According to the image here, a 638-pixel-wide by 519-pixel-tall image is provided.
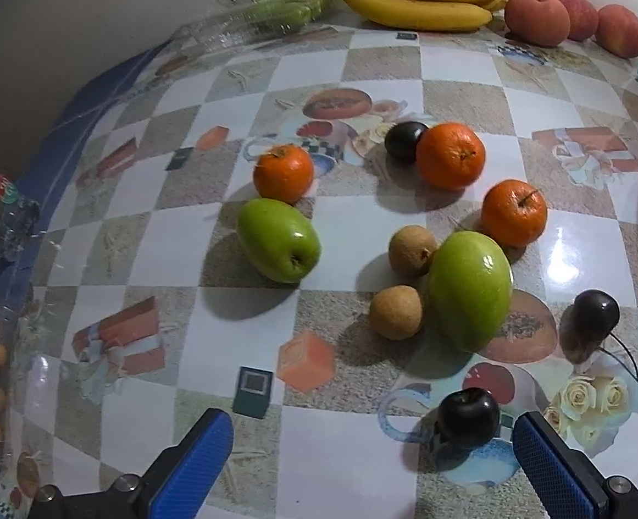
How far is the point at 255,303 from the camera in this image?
18.3 cm

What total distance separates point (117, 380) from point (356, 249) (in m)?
0.174

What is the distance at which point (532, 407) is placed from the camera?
4.92 inches

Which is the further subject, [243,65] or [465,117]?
[243,65]

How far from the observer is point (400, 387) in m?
0.145

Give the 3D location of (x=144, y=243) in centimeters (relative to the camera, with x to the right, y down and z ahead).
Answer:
(-13.1, -1.6, 22.9)

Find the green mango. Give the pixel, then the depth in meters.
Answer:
(469,291), 0.128 meters

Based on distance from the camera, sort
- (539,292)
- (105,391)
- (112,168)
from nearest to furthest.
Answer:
(539,292), (105,391), (112,168)

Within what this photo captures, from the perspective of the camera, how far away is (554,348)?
135 millimetres

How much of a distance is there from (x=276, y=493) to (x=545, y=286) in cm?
17.6

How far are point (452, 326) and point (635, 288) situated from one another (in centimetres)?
13.1

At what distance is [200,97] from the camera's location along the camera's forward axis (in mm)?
299

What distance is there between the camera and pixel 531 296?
15.0cm

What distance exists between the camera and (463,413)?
11.5 cm

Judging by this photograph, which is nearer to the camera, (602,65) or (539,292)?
(539,292)

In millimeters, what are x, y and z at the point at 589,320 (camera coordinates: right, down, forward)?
(131, 25, 124)

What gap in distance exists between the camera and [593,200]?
166 millimetres

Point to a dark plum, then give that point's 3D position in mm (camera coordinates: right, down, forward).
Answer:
[467, 416], at (58, 62, 114)

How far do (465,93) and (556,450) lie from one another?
0.821 feet
